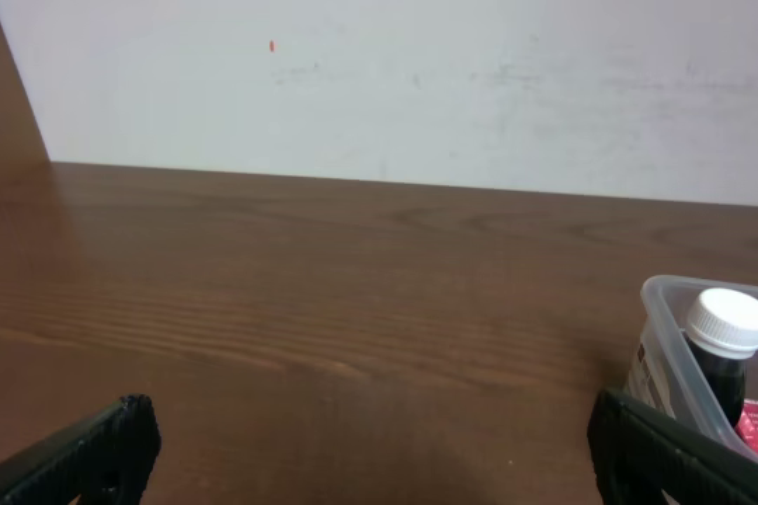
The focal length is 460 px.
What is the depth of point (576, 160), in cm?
57.4
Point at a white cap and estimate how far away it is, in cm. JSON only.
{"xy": [729, 317], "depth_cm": 21.6}
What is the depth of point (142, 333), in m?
0.36
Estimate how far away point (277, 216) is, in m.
0.53
